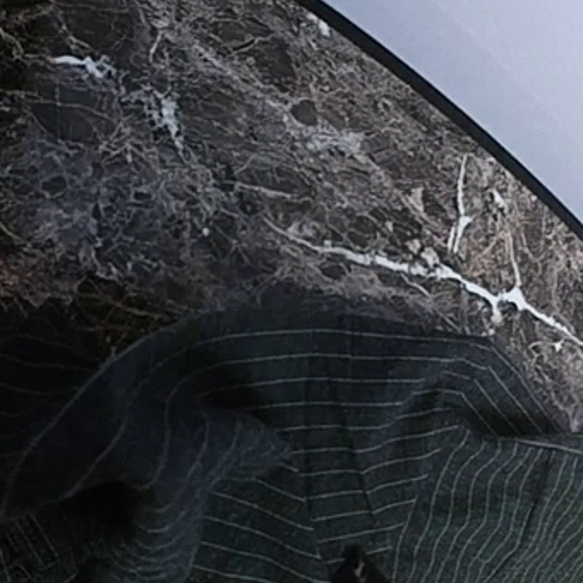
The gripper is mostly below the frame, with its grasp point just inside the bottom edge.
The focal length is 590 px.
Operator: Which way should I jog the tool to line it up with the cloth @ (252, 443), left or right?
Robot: Right
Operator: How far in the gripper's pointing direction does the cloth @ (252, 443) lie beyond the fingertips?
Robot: 13.3 centimetres
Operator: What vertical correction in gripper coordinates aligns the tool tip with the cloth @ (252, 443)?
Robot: Down by 8.2 centimetres
